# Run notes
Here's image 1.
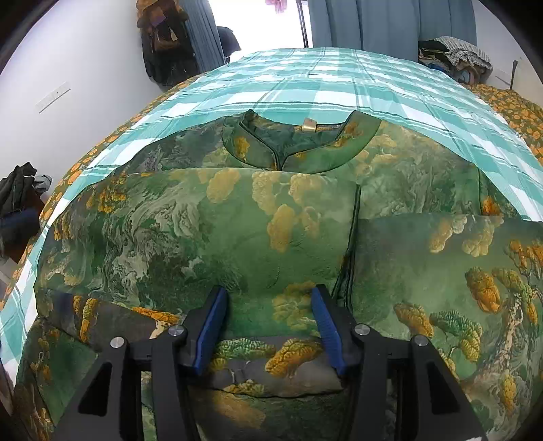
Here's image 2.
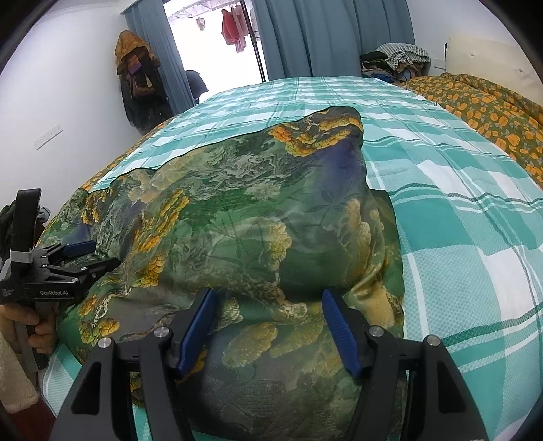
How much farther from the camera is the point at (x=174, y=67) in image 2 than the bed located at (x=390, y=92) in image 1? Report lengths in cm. 126.0 centimeters
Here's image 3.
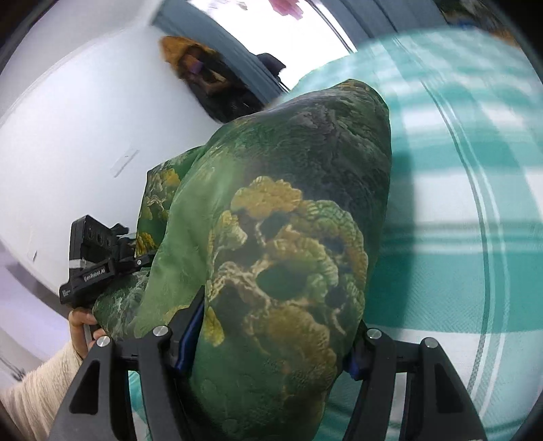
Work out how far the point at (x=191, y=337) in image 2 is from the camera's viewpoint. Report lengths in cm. 7.3 centimeters
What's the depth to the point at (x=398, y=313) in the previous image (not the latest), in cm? 9.6 centimeters
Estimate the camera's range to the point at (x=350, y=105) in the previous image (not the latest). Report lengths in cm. 50.8 centimeters
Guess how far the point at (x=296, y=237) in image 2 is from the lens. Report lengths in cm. 11.7 centimeters
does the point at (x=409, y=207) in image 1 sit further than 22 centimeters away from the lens nope
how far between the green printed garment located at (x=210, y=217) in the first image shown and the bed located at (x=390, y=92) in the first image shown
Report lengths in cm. 47.0 centimeters
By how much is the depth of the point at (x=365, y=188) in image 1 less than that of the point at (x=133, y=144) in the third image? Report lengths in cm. 124.7 centimeters
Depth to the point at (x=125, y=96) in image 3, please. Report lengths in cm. 122.6 centimeters
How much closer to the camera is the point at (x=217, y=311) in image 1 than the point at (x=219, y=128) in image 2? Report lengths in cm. 41.1 centimeters
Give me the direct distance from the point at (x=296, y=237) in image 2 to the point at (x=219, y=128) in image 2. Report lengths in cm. 50.3 centimeters
